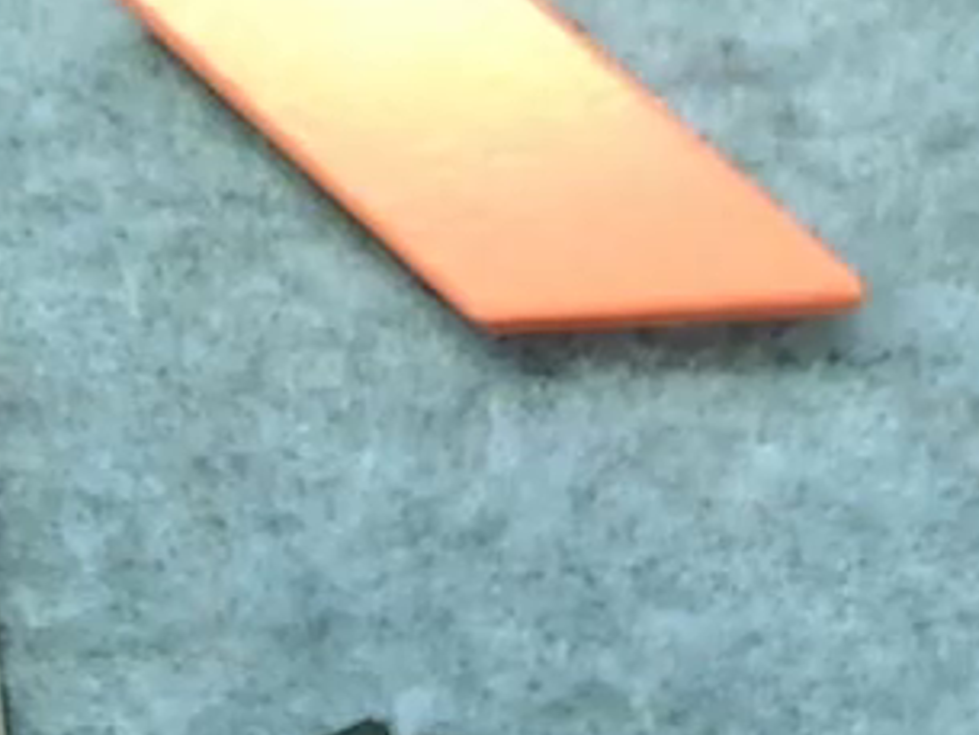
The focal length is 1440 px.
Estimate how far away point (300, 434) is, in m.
0.142
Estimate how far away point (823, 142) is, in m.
0.137
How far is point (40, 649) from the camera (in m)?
0.146
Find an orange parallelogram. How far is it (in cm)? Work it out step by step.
Position in the image: (479, 123)
Edges: (386, 246), (576, 29)
Size in the image = sqrt((576 - 386)^2 + (246 - 29)^2) = 288 px
Real size: about 2.6 cm
Depth = focal length * real size / size in the image = 1440 * 2.6 / 288 = 13.0 cm
